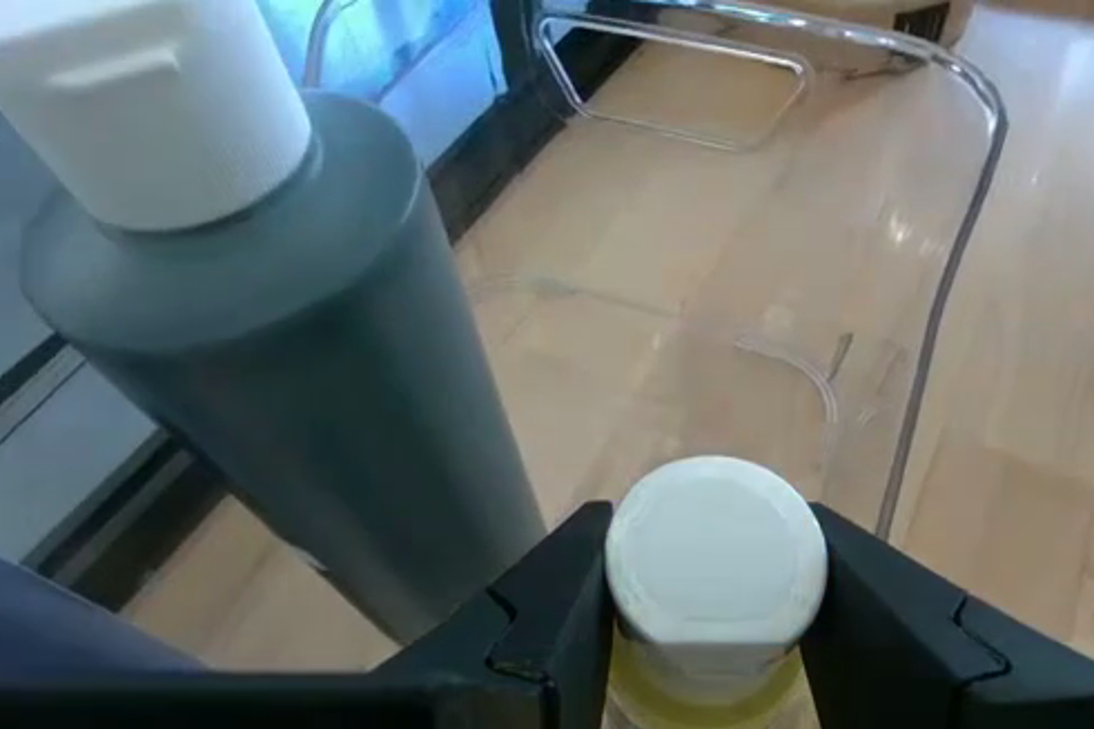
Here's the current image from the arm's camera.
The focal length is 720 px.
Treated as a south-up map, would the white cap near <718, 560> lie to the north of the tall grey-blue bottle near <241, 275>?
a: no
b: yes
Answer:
b
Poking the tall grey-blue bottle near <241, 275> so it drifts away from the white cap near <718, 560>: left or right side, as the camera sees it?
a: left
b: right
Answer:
b
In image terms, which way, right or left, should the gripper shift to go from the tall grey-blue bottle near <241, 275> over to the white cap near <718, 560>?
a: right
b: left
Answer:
a
